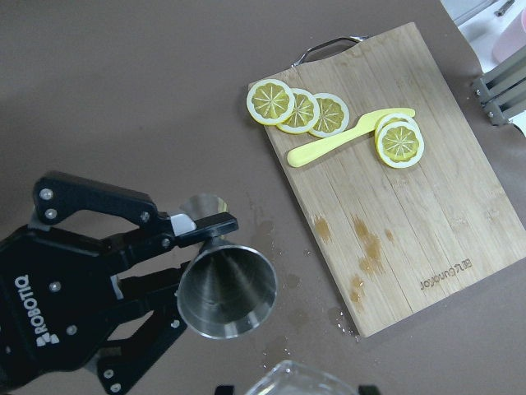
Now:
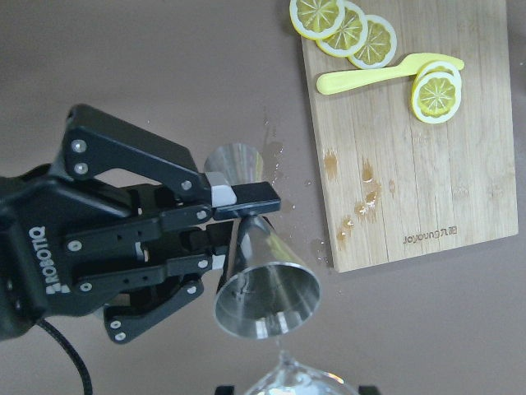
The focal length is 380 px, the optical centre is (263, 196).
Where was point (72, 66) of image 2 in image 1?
hidden
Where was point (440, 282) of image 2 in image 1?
[477, 324]
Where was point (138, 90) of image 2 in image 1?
hidden
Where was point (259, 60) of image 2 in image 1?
[232, 154]
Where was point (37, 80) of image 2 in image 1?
hidden
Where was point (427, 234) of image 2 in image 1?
[443, 274]
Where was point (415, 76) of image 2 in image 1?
[374, 131]
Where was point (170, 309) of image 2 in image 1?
moved
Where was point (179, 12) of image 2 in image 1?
[156, 134]
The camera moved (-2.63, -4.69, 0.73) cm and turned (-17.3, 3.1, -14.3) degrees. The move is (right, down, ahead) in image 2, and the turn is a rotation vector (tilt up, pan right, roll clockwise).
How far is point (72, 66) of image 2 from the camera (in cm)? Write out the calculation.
Match in image 1: hidden, so can't triangulate
Depth ≈ 39.7 cm
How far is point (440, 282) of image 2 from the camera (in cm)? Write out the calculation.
Match in image 1: (477, 324)
Lens distortion: small
Corrected for the turn = (477, 324) rotated by (17.3, -3.1, 14.3) degrees = (417, 245)
Disparity in y = 245 - 282 = -37 px
Pixels from centre = 245 - 196 = 49 px
Depth = (focal length * move down - pixels from centre * move ahead) / disparity = (380 * (-4.69) - 49 * 0.73) / (-37) = (-1782.2 - 35.77) / (-37) = -1817.97 / (-37) = 49.1 cm
